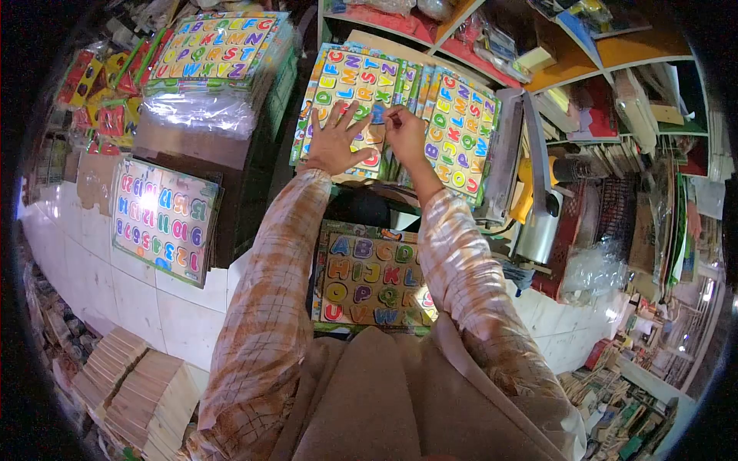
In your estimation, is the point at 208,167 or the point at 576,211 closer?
the point at 208,167

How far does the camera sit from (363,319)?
425 millimetres

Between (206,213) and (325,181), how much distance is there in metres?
0.23

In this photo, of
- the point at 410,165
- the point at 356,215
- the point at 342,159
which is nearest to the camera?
the point at 410,165

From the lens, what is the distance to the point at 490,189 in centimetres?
51.8

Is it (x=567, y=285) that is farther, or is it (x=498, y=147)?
(x=567, y=285)

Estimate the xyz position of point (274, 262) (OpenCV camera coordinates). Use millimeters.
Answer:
(-119, 33, 246)

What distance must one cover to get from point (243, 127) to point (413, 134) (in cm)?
33.2

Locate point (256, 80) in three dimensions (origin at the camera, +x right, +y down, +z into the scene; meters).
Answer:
(-0.233, -0.288, 0.333)

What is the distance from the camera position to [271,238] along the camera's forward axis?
10.30 inches

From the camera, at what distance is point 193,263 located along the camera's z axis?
34.8 cm

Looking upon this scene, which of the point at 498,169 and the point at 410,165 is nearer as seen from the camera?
the point at 410,165

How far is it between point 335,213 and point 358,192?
0.07 meters

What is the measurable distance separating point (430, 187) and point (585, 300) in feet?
3.70

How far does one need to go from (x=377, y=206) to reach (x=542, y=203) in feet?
1.14

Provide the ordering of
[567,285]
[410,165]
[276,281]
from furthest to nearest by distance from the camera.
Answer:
[567,285] → [410,165] → [276,281]

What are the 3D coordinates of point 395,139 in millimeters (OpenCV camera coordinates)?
(27, -163, 392)

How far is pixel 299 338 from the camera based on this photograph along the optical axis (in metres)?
0.22

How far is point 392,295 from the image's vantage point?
43.6cm

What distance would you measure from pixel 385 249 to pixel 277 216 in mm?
206

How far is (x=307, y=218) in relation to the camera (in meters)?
0.32

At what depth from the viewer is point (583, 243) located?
2.336ft

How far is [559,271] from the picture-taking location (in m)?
0.76
